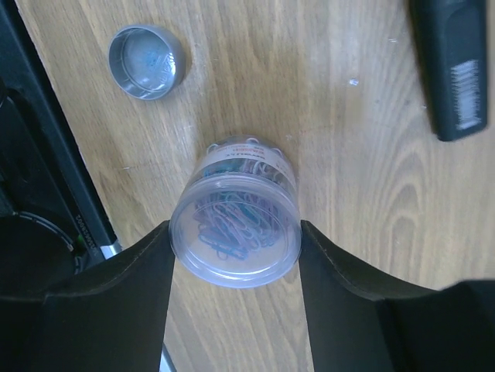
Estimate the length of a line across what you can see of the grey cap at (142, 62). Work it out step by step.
True size ≈ 3.4 cm
Opposite edges: (108, 62), (185, 62)
Size in pixels = 185 − 108 = 77 px
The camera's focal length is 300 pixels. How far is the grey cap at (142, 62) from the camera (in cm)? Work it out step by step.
Distance from the camera = focal length × true size / size in pixels = 300 × 3.4 / 77 = 13.2 cm
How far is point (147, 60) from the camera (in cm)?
14.3
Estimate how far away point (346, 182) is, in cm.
18.0
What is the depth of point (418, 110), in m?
0.157
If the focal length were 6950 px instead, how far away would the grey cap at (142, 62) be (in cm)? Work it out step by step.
Distance from the camera = focal length × true size / size in pixels = 6950 × 3.4 / 77 = 306.9 cm
